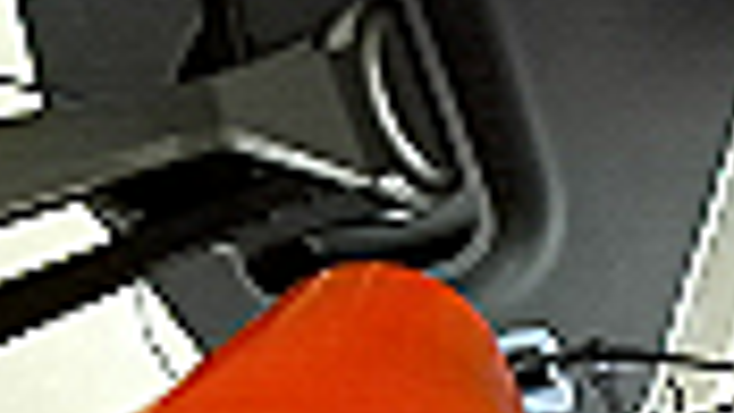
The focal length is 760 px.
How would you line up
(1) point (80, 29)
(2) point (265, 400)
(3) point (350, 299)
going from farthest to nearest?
(1) point (80, 29), (3) point (350, 299), (2) point (265, 400)

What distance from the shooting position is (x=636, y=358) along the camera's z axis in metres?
0.428

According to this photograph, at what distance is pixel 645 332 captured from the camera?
0.432 metres

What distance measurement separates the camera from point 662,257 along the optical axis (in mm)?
419

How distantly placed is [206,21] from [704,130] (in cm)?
37.8

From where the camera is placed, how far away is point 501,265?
1.527ft

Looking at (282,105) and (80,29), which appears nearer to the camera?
(282,105)

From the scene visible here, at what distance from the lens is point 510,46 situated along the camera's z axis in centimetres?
44.4

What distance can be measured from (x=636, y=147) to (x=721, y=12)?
3.25 inches

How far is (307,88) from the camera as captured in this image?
395mm

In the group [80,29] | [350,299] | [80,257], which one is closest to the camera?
[350,299]

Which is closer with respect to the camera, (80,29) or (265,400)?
(265,400)

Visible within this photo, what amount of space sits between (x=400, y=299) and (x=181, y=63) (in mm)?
482

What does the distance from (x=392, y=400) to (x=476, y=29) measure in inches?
14.22

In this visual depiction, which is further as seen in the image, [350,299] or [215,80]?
[215,80]

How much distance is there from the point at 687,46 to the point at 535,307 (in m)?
0.177

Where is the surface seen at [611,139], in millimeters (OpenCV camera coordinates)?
(138, -38, 421)

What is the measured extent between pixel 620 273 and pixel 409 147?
14.3 centimetres

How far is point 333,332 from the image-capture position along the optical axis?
0.150 m

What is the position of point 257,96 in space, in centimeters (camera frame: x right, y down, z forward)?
(-5.3, -5.4, 37.9)

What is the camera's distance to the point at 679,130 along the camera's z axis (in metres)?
0.402

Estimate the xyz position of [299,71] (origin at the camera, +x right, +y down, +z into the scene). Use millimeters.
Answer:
(-34, -70, 395)

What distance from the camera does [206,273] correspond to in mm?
633
